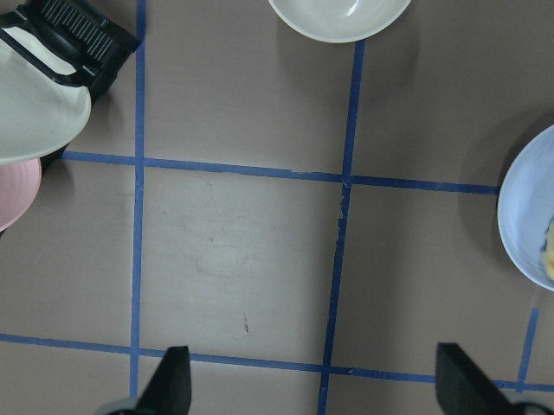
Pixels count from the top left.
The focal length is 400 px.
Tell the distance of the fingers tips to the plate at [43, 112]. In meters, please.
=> The Euclidean distance from the gripper fingertips to the plate at [43, 112] is 0.391 m.
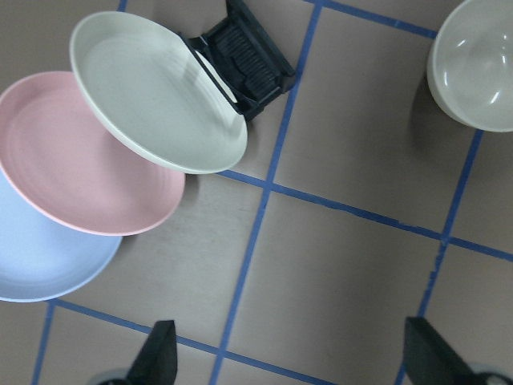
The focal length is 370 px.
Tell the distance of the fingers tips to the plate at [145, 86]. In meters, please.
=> The Euclidean distance from the gripper fingertips to the plate at [145, 86] is 0.321 m.
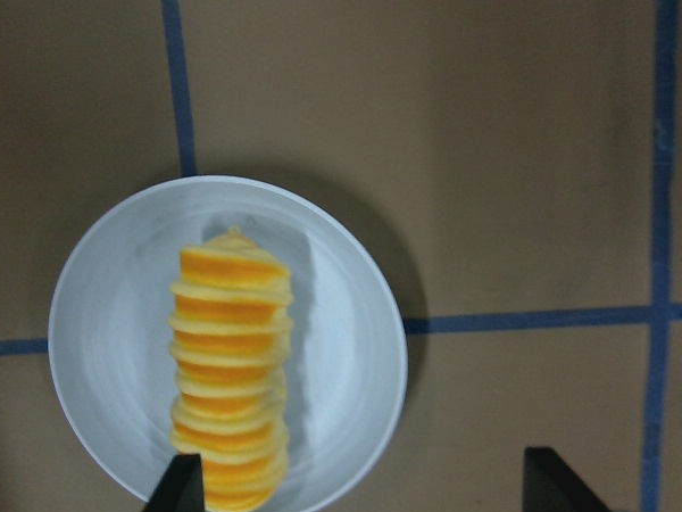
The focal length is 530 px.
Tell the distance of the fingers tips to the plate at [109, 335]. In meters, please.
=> The Euclidean distance from the gripper fingertips to the plate at [109, 335] is 0.209 m.
